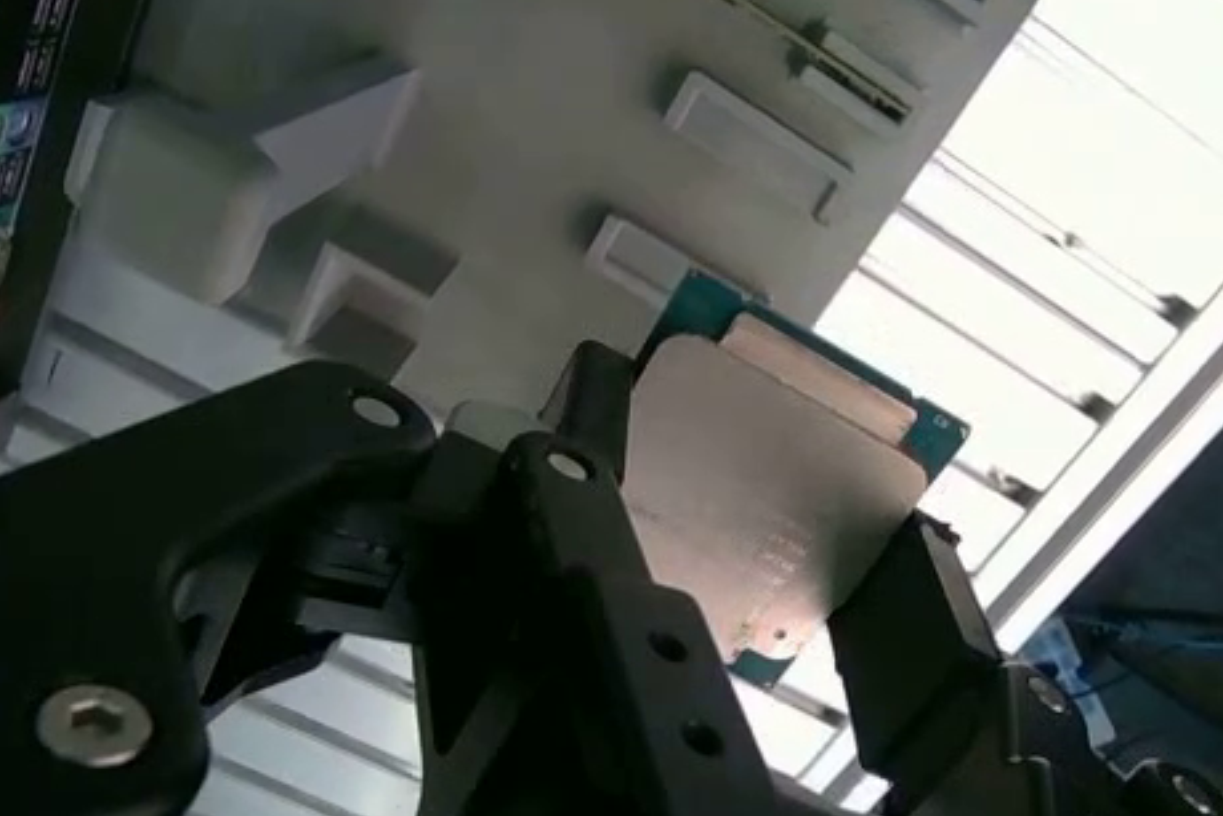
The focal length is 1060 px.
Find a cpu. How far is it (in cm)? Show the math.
Location: (782, 495)
Edge pixels: (633, 385), (872, 564)
Size in the image = sqrt((872 - 633)^2 + (564 - 385)^2) = 299 px
Real size: about 4.2 cm
Distance from the camera = focal length * real size / size in the image = 1060 * 4.2 / 299 = 14.9 cm
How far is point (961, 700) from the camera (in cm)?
12.5
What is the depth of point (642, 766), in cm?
7.2
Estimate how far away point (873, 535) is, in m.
0.15
